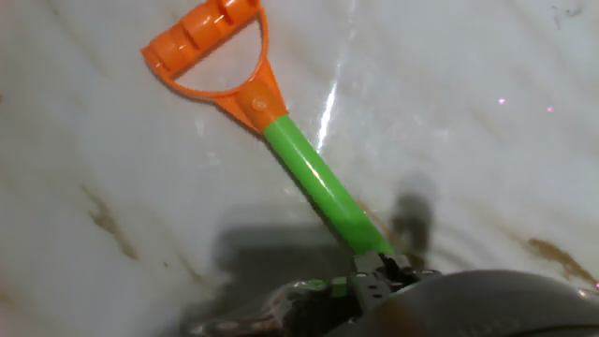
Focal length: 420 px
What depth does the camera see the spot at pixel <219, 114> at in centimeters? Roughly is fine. 27cm
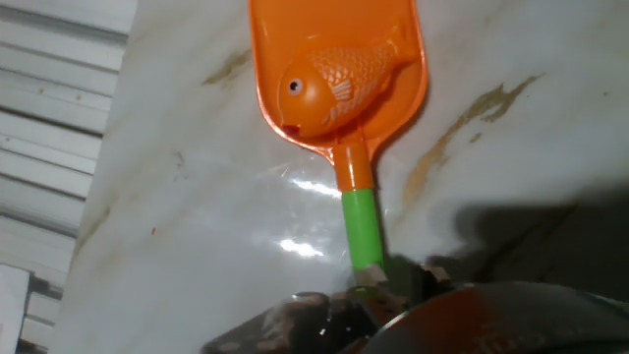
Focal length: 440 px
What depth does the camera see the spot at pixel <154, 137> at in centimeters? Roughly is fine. 31cm
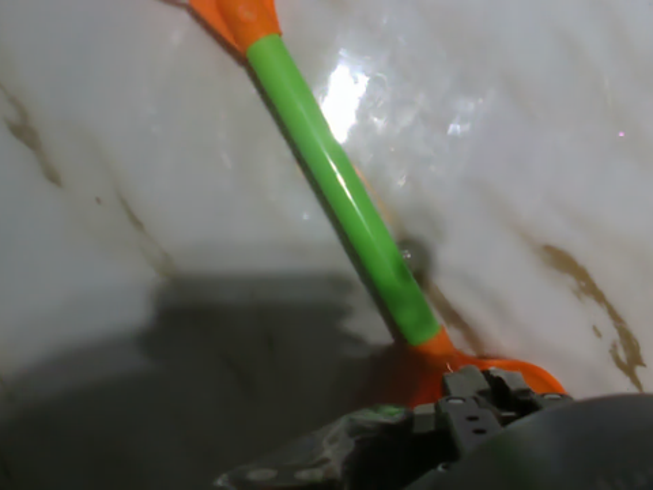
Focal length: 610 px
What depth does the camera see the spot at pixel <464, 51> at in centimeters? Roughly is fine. 32cm
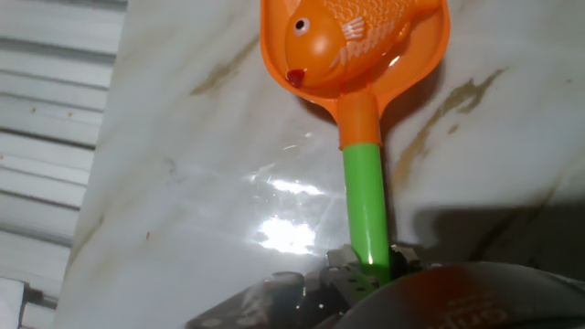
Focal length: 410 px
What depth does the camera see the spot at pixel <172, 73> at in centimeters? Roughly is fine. 30cm
